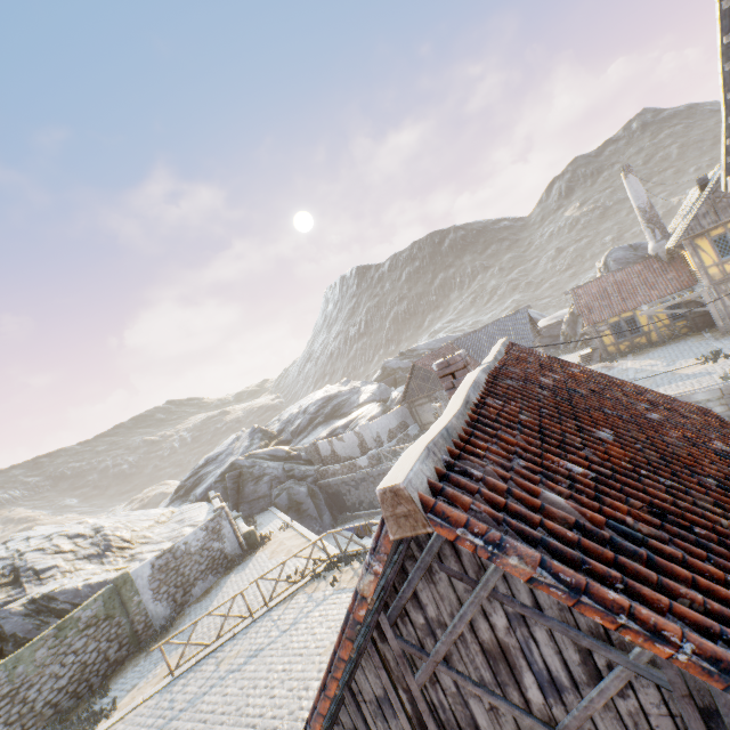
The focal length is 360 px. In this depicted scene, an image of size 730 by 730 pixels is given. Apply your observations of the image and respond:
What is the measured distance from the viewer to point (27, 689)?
12883 mm

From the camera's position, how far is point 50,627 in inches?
555

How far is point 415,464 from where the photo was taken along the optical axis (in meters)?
2.35

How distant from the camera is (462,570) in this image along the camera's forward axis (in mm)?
2830

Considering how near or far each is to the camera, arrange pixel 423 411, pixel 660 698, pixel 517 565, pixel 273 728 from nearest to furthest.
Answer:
pixel 517 565
pixel 660 698
pixel 273 728
pixel 423 411

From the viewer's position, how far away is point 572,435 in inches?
156

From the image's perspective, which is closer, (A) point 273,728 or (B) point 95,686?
(A) point 273,728

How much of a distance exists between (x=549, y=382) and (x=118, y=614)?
64.7 feet

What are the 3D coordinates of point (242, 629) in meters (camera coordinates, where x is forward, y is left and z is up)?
(13.57, 4.56, -9.82)

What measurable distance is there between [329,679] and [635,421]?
4984mm

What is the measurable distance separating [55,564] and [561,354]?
41929mm

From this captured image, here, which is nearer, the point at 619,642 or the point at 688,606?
the point at 688,606

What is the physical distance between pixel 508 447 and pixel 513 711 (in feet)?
6.54

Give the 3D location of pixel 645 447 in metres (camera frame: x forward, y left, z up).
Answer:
(4.18, -3.21, -0.95)

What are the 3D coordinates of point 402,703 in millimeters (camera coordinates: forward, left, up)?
(3297, -335, -3055)

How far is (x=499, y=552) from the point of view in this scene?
197cm

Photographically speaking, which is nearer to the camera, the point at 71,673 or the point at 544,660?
the point at 544,660

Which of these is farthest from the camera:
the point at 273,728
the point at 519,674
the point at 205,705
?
the point at 205,705

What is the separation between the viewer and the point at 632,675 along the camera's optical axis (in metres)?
2.41

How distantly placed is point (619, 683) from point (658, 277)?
1192 inches

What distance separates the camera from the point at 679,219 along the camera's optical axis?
25062mm

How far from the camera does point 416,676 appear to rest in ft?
10.4

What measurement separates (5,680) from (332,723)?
1659cm
